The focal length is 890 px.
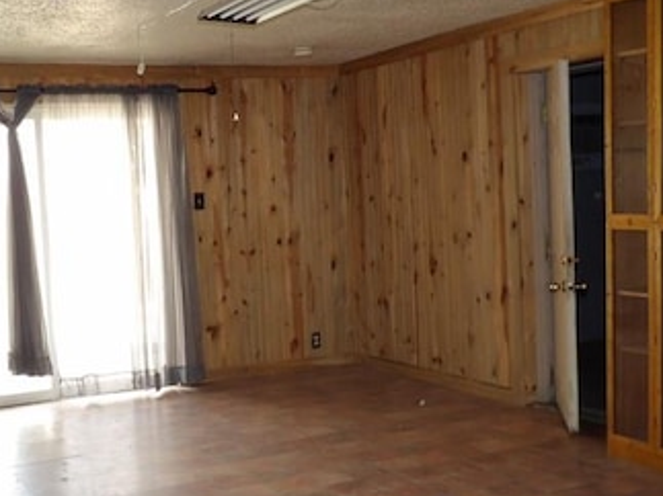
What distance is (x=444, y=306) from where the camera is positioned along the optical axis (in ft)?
20.9

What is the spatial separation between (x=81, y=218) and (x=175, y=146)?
34.2 inches

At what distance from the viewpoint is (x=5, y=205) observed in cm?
579

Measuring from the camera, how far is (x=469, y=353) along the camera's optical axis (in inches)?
242

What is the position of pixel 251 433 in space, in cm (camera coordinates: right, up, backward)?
(-48, -110, -523)

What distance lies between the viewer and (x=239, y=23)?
470 centimetres

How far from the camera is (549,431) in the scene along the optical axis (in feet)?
17.1

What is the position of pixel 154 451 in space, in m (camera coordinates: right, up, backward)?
(-0.98, -1.14, -4.87)

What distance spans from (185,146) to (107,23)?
72.0 inches

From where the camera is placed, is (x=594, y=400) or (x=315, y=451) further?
(x=594, y=400)

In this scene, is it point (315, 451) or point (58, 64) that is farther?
point (58, 64)

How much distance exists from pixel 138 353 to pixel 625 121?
3566mm

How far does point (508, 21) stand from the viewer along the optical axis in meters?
5.54

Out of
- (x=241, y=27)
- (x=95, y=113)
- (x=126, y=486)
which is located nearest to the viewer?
(x=126, y=486)

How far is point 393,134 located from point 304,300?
4.88ft

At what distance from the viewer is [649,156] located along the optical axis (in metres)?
4.46

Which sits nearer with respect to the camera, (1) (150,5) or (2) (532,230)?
(1) (150,5)

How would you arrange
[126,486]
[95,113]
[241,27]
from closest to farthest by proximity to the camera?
[126,486] < [241,27] < [95,113]

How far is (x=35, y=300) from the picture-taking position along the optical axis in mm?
5753

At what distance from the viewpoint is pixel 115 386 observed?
6269 millimetres

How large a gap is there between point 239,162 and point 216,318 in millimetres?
1214

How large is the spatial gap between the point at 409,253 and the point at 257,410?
1.72 meters

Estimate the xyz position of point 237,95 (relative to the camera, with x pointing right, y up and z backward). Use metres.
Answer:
(-0.73, 1.17, -6.80)
